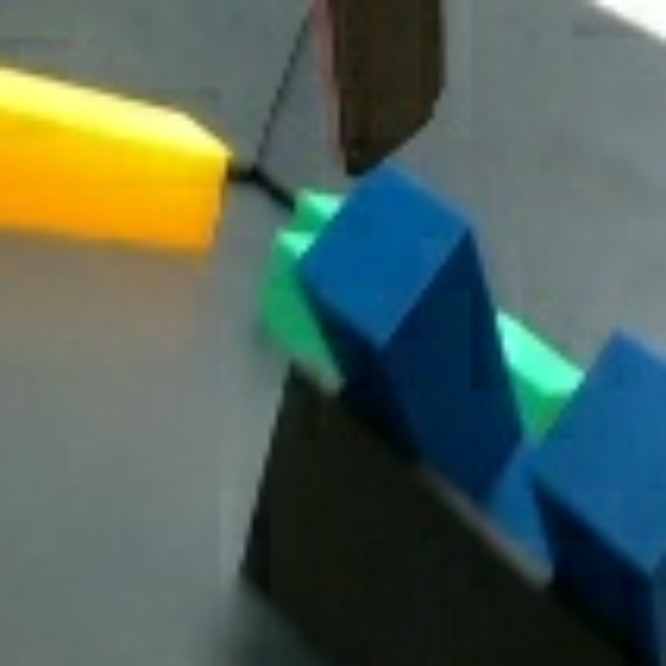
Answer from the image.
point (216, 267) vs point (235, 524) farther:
point (216, 267)
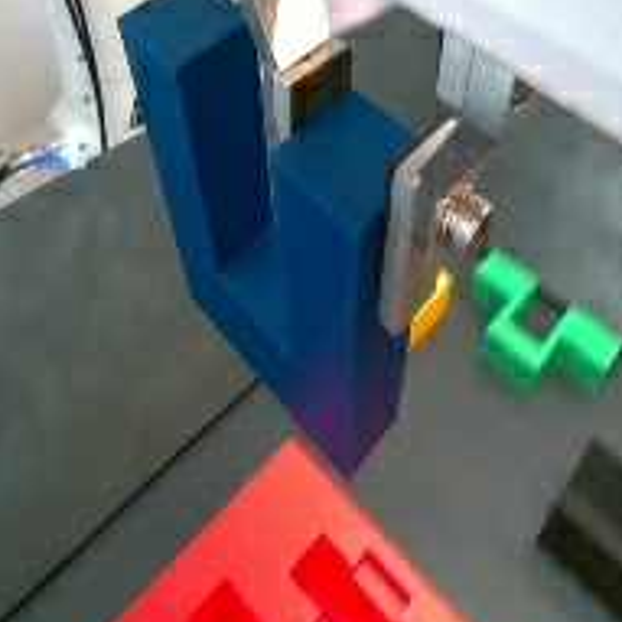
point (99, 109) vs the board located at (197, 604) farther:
point (99, 109)
